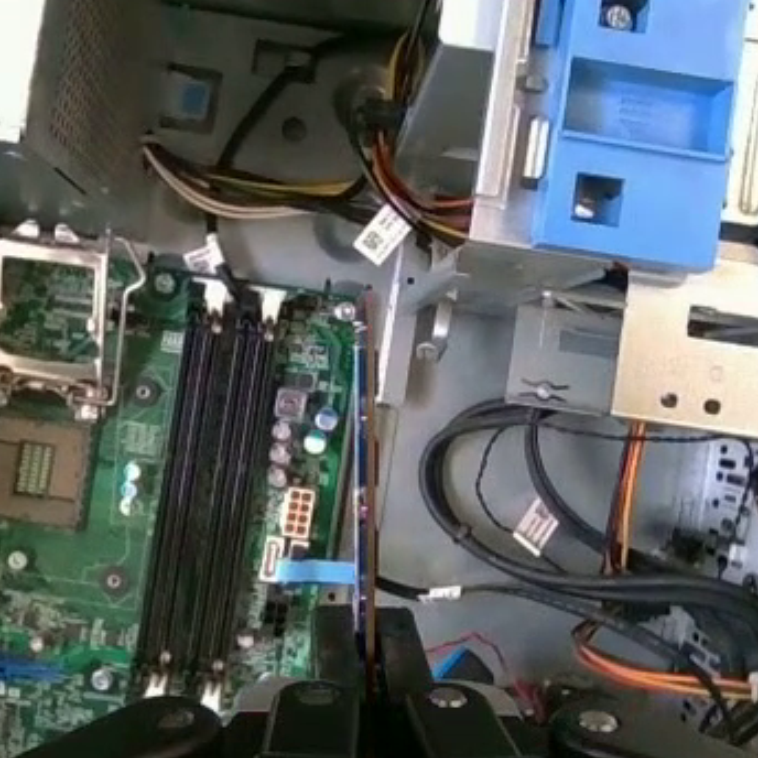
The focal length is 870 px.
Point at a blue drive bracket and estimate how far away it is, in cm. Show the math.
Location: (642, 23)
Opposite edges: (541, 64), (733, 90)
Apparent size = sqrt((733 - 541)**2 + (90 - 64)**2) = 194 px
Physical size ~ 4.2 cm
Depth = focal length * physical size / apparent size = 870 * 4.2 / 194 = 18.8 cm
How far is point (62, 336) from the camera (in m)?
0.340
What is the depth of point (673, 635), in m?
0.358
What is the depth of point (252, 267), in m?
0.350
